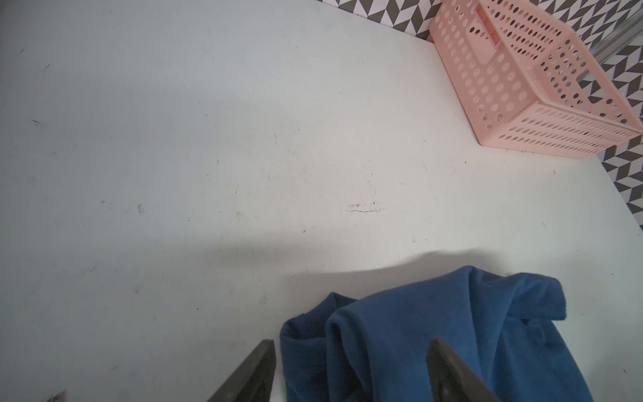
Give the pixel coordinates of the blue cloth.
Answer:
(400, 331)

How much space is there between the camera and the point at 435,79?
35.7 centimetres

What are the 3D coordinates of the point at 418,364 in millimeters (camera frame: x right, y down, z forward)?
(46, 81, 127)

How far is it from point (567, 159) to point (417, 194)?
409mm

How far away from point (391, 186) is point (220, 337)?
7.44 inches

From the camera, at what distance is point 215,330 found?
13.8 cm

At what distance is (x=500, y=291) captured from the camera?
17.7 centimetres

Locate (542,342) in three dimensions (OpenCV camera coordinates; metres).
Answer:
(0.183, 0.108, 0.199)

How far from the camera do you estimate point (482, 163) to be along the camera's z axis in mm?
315

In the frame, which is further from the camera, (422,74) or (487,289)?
(422,74)

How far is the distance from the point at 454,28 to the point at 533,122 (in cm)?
18.2

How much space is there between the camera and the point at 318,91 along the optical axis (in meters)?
0.251

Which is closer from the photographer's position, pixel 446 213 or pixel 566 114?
pixel 446 213

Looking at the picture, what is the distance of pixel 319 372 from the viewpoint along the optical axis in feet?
0.466

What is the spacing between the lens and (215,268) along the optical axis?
150mm

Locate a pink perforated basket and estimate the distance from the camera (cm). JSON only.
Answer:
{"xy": [515, 90], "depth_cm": 27.6}

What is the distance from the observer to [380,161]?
0.798 ft

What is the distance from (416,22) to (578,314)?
0.462 meters

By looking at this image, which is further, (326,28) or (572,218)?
(572,218)
